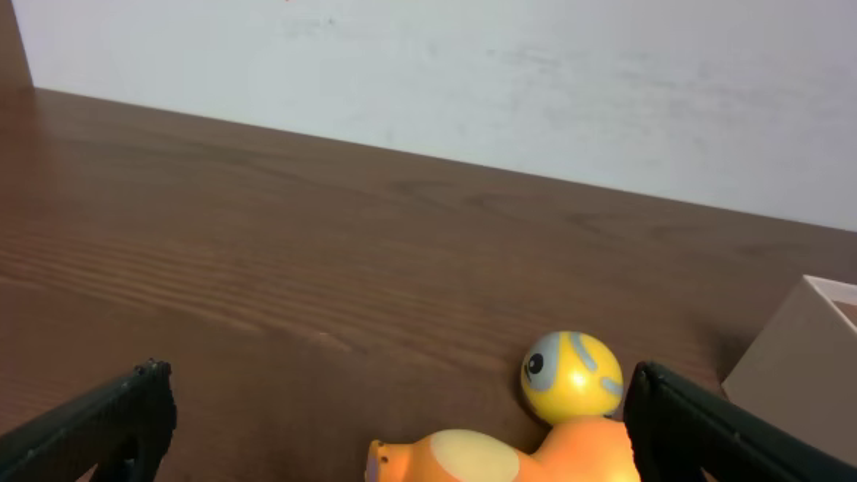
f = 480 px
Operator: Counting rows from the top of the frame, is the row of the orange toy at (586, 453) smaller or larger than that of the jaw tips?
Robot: larger
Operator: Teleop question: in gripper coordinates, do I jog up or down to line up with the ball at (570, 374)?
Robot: down
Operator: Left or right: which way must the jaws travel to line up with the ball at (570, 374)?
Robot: right
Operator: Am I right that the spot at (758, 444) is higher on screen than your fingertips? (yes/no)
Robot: no
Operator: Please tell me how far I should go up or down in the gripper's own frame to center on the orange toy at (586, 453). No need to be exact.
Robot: down 12cm
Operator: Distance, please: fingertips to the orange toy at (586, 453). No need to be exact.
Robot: 16cm
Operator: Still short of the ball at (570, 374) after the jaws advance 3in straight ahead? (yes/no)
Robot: yes
